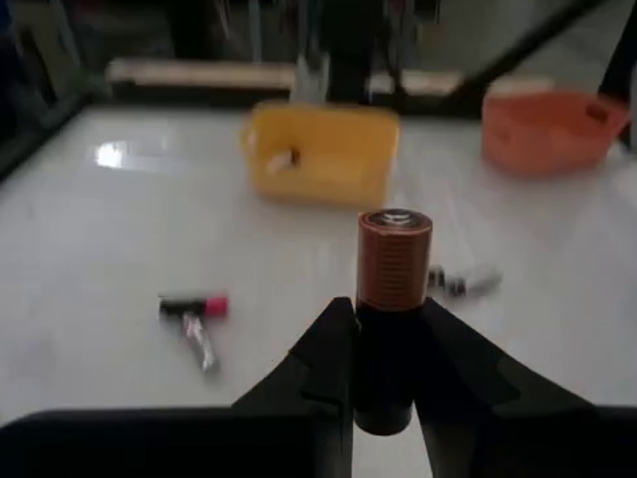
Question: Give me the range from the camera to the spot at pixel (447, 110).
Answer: 59cm.

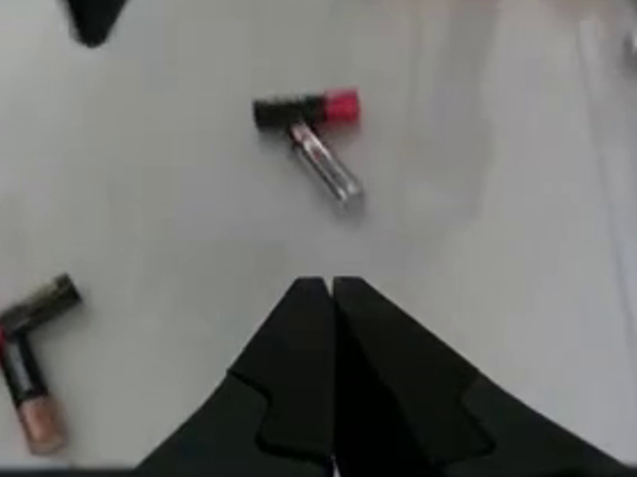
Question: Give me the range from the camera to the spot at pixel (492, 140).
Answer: 33cm.

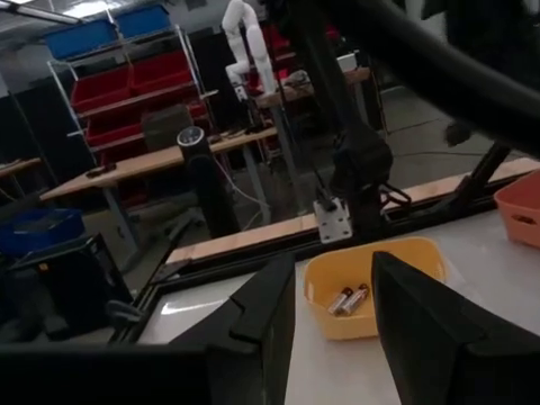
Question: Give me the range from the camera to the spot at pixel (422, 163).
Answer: 299cm.

